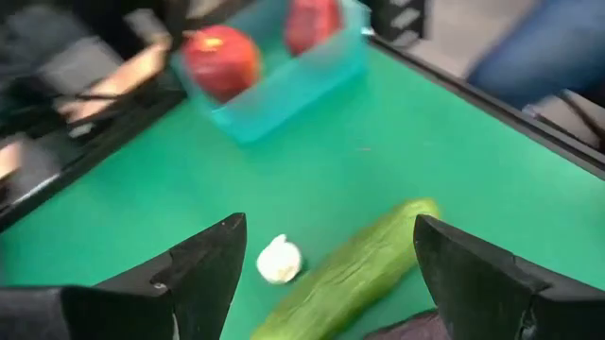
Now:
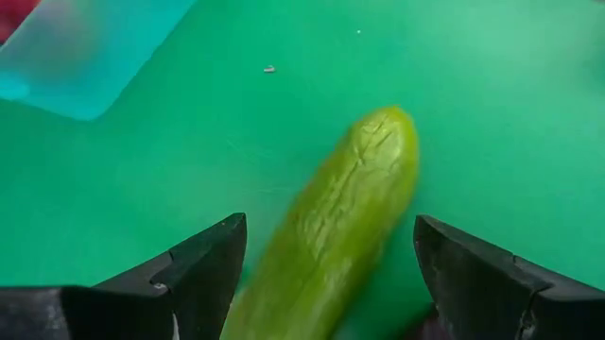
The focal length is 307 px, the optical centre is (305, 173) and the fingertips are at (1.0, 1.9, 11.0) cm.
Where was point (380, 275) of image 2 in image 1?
[390, 296]
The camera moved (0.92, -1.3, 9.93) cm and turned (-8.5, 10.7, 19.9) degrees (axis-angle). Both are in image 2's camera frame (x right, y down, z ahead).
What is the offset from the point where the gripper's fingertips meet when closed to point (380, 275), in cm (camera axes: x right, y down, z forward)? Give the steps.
Same point in image 1: (390, 296)
Lens distortion: small
With the camera's turn undone = (390, 296) rotated by (8.5, -10.7, -19.9) degrees = (356, 219)
Parallax in y = 219 - 275 = -56 px
Pixels from centre = 219 - 173 = 46 px
Depth = (focal length · move down - pixels from centre · move ahead) / parallax = (307 · (-1.3) - 46 · 9.93) / (-56) = (-399.1 - 456.78) / (-56) = -855.88 / (-56) = 15.3 cm
Right of the camera = (x - centre x) · depth / focal length = (380 - 305) · 15.3 / 307 = 3.7 cm
Down from the camera = (y - centre y) · depth / focal length = (275 - 173) · 15.3 / 307 = 5.1 cm
Offset = (right, down, depth) - fingertips = (3.7, 5.1, 15.3) - (1.0, 1.9, 11.0) = (2.7, 3.2, 4.3) cm
Would the fingertips close on that exact spot? no
